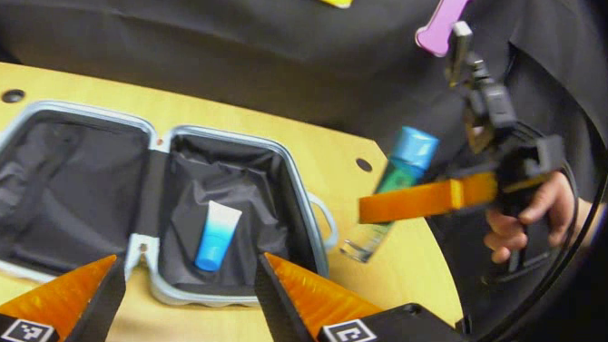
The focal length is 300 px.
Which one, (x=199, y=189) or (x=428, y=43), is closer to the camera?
(x=199, y=189)

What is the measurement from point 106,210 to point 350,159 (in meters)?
0.612

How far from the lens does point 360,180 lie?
721 mm

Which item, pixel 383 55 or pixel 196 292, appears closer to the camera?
pixel 196 292

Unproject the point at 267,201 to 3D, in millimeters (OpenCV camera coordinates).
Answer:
(-59, 58, 478)

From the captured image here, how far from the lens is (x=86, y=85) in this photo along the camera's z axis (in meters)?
0.448

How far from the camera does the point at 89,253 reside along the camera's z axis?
22.6cm

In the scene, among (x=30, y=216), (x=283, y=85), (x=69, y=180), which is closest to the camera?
(x=30, y=216)

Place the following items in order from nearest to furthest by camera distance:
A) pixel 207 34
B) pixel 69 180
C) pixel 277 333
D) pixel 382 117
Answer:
pixel 277 333, pixel 69 180, pixel 207 34, pixel 382 117

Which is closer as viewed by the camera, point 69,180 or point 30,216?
point 30,216

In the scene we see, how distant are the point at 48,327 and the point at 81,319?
0.016 meters

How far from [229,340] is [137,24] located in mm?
629

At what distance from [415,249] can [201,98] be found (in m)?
0.644

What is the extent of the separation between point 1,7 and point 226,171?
2.093ft

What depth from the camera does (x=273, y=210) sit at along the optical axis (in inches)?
18.56

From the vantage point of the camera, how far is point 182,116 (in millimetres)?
543

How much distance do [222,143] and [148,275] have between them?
0.905ft

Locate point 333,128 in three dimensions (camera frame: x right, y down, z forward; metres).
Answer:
(0.089, -0.134, 0.824)

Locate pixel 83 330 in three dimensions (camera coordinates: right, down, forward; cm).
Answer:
(-6.4, 6.5, 6.1)

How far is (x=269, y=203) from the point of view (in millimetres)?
476

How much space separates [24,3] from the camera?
267mm

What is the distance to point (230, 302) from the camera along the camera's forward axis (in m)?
0.268

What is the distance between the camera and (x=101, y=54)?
1.446 ft
